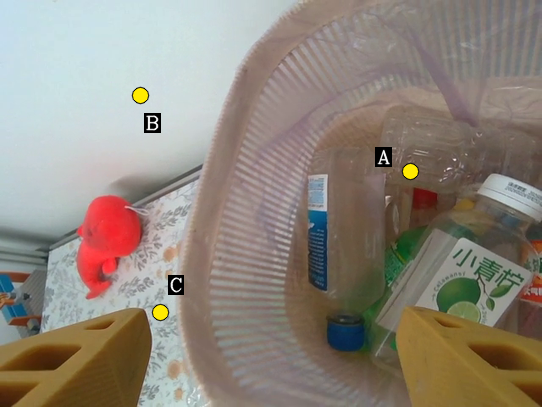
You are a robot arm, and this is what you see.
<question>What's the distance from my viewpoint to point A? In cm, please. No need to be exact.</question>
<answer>In this image, the depth of point A is roughly 28 centimetres.</answer>
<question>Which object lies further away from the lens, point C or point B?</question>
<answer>Given point C and point B, the farther one from the lens is point C.</answer>
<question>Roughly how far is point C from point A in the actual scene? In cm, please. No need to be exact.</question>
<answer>The estimated distance from point A to point C is 51 centimetres.</answer>
